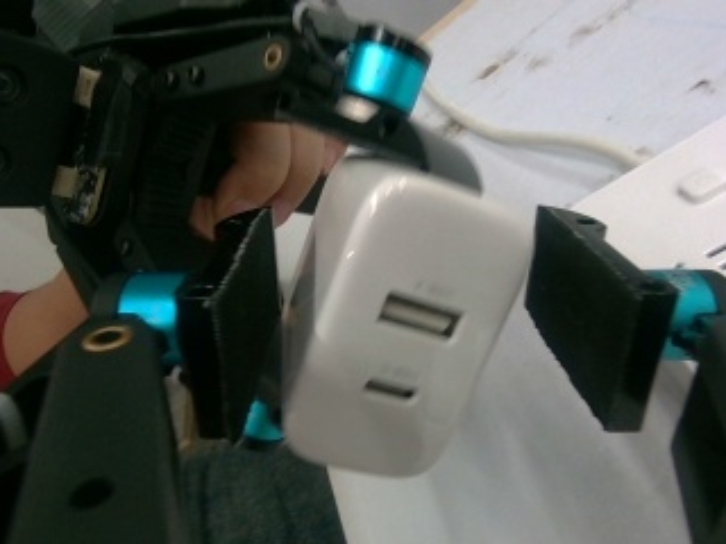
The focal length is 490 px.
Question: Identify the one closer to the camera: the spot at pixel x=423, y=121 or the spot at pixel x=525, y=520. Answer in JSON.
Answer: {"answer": "spot at pixel x=525, y=520"}

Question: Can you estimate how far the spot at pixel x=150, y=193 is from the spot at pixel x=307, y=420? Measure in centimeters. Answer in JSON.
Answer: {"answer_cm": 9.4}

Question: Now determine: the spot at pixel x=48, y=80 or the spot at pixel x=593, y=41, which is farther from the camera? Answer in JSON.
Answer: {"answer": "spot at pixel x=593, y=41"}

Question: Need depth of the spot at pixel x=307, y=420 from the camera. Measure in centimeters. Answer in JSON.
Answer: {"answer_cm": 11.2}

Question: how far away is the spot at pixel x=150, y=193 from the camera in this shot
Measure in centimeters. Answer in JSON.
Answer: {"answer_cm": 15.9}

